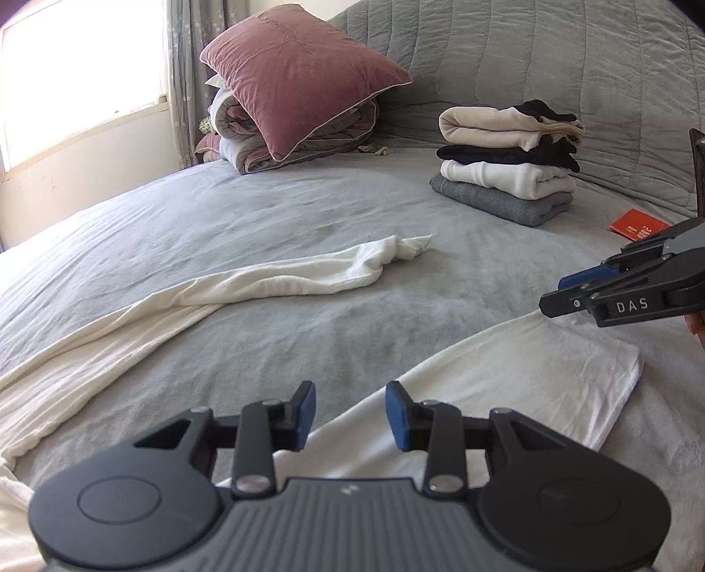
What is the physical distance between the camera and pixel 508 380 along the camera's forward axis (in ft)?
0.59

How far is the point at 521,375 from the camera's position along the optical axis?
18.3 cm

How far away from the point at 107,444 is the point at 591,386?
311 mm

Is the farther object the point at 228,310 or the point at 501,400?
the point at 228,310

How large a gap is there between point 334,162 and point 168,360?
2.434ft

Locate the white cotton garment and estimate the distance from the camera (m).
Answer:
(506, 378), 0.183 m

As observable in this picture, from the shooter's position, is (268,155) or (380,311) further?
(268,155)

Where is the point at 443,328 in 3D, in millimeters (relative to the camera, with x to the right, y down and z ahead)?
(66, 13, 227)

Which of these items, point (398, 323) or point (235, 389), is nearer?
point (235, 389)

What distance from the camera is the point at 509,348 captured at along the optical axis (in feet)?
0.67

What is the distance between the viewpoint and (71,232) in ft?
2.35

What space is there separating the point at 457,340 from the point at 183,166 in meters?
2.32

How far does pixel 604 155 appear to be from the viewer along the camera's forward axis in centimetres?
47.8

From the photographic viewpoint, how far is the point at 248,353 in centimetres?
22.2

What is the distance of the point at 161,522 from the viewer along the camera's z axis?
44 mm

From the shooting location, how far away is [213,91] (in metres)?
1.81

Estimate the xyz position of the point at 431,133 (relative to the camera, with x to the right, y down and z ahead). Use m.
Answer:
(0.237, -0.516, 0.840)

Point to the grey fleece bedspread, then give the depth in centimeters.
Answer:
(308,211), 47.8 centimeters

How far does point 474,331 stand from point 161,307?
10.61 inches
